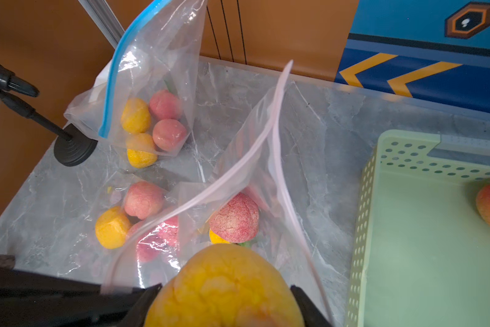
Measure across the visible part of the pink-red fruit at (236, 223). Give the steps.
True size ≈ 5.7 cm
Opposite edges: (221, 237), (257, 205)
Apparent size = √((257 - 221)² + (237 - 205)²) = 48 px
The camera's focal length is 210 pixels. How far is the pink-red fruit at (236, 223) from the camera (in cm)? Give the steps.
Distance from the camera = focal length · true size / apparent size = 210 · 5.7 / 48 = 24.9 cm
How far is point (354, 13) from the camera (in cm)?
32.0
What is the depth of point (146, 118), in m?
0.408
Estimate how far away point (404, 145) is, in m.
0.275
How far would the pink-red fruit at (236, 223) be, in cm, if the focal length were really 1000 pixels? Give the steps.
Distance from the camera = focal length · true size / apparent size = 1000 · 5.7 / 48 = 118.8 cm
